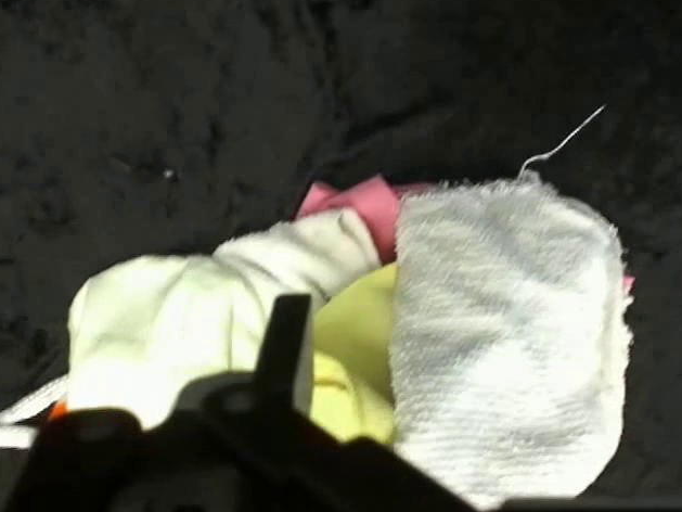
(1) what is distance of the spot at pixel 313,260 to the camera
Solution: I'd say 46.3 centimeters.
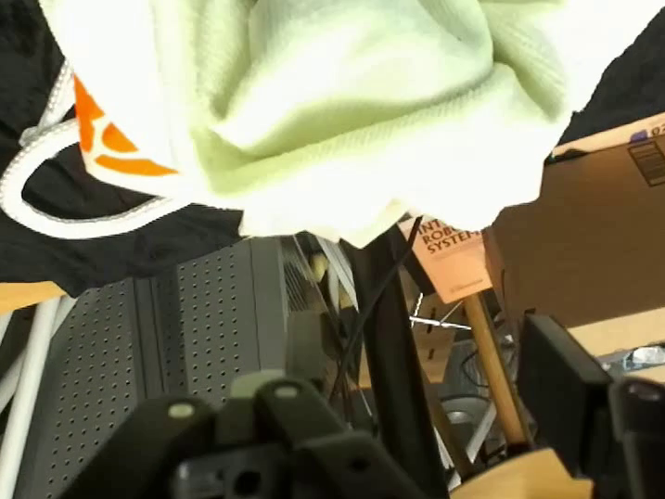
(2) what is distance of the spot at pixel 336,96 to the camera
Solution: I'd say 25.2 centimeters.
